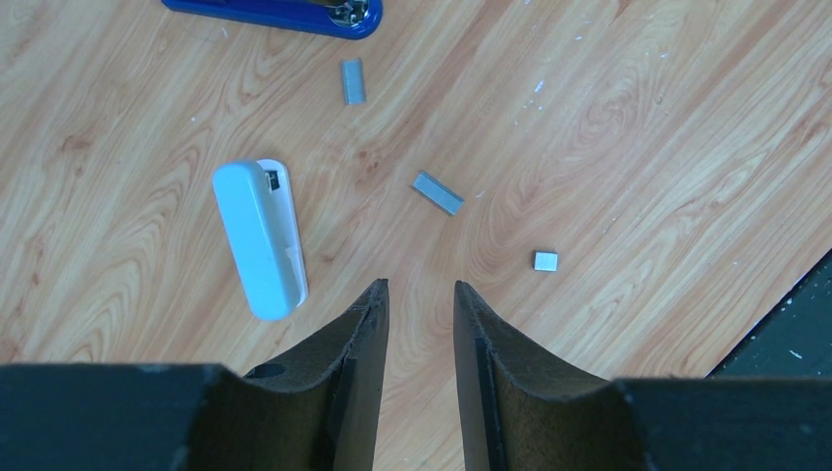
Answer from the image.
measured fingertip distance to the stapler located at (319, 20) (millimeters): 215
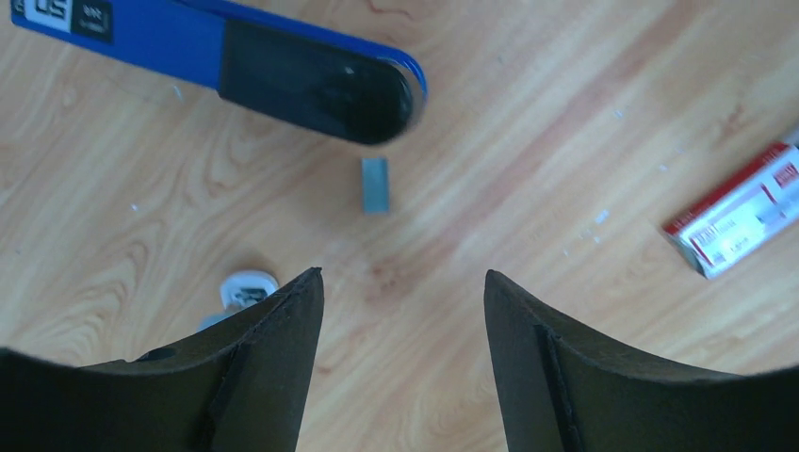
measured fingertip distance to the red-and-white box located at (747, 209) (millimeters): 190
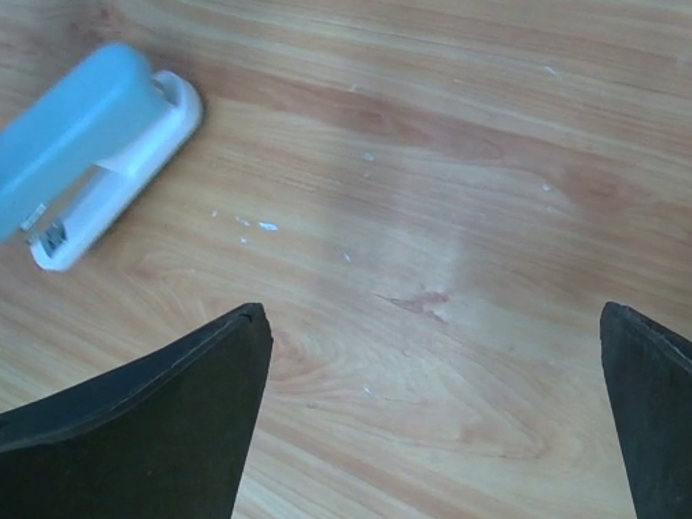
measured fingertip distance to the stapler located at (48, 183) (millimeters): 166
